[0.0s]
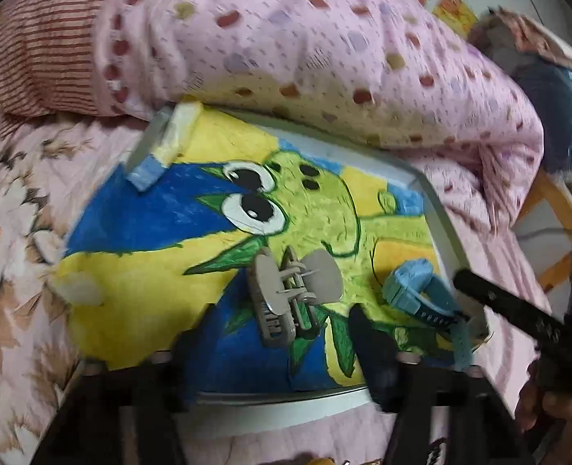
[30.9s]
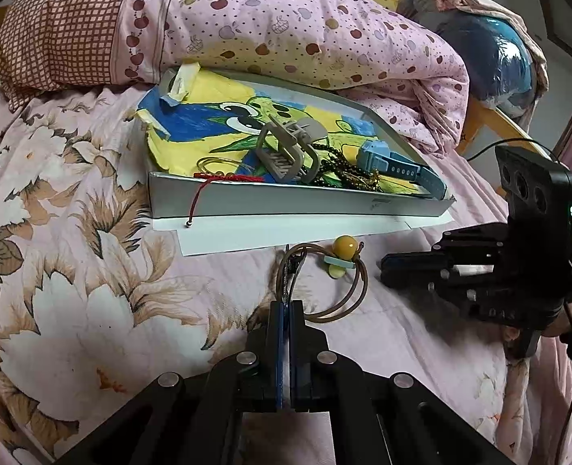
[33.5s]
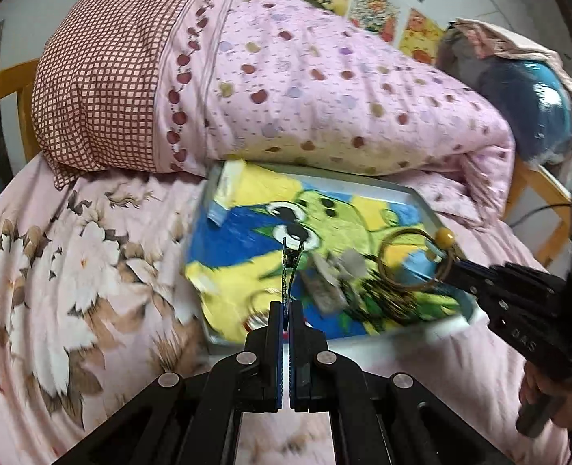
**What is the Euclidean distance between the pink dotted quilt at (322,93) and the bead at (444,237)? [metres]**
0.21 meters.

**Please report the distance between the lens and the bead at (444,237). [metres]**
0.17 meters.

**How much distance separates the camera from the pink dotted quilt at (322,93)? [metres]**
0.27 meters.

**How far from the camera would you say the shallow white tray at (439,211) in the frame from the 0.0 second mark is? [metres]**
0.29 meters.

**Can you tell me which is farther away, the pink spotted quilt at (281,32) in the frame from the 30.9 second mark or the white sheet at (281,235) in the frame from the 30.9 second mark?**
The pink spotted quilt.

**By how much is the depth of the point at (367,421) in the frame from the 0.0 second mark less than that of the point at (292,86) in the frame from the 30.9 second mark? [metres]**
0.21 meters.

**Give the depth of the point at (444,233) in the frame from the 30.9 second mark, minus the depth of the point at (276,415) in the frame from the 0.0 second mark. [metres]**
0.07 meters.

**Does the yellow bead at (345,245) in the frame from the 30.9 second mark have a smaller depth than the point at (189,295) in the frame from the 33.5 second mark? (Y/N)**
Y.

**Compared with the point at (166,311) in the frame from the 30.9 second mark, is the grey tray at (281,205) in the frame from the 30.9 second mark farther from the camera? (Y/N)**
Y.

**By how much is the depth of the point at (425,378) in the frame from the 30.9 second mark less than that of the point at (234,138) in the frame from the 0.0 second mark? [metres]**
0.11 meters.

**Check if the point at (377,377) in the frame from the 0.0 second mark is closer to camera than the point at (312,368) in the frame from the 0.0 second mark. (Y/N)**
Y.

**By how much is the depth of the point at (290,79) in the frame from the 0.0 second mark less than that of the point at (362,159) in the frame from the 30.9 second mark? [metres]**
0.07 meters.

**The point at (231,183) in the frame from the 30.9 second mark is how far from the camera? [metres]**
0.14 meters.

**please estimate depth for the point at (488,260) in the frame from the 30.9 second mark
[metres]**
0.16 meters.

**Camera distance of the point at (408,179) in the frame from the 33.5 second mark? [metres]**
0.43 meters.

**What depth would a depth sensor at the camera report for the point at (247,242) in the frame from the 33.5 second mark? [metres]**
0.27 meters.

